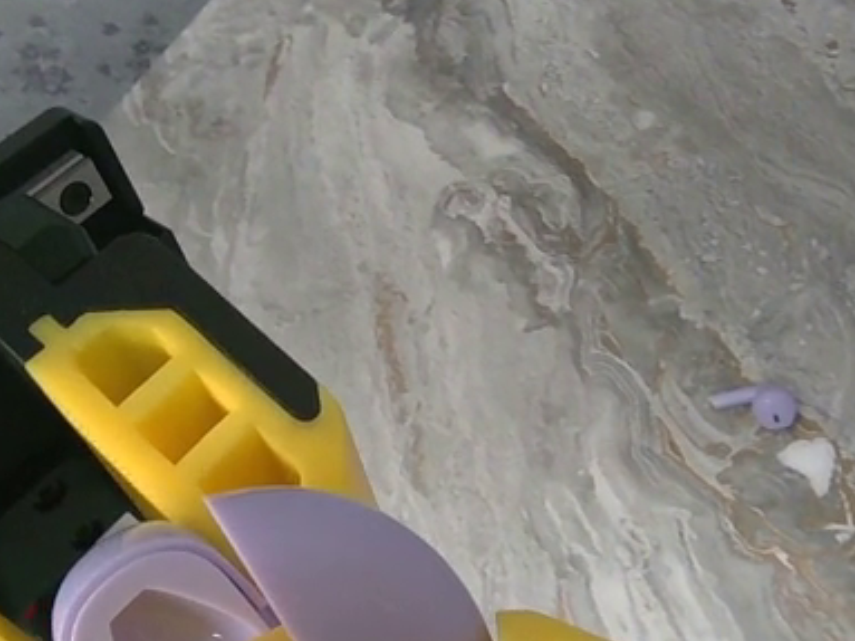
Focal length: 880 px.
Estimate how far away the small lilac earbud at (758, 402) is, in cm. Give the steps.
Real span: about 2.6 cm
Endpoints: (730, 391), (795, 416)
Span in the image = sqrt((795 - 730)^2 + (416 - 391)^2) = 70 px
Depth = focal length * real span / span in the image = 880 * 2.6 / 70 = 32.7 cm
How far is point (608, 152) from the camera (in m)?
0.420
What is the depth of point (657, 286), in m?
0.382
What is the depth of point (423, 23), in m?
0.519
